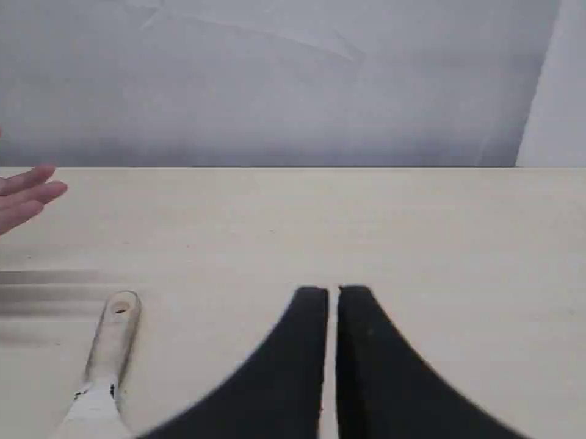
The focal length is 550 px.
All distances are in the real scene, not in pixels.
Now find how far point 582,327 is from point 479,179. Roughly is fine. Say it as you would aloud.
Eleven inches.
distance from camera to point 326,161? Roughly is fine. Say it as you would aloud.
Twenty-nine inches.
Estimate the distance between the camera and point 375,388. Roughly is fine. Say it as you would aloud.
Three inches.
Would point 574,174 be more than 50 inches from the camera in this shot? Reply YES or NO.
NO.
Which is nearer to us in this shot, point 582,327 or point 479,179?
Point 582,327.
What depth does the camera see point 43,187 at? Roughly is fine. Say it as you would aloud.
Eighteen inches.
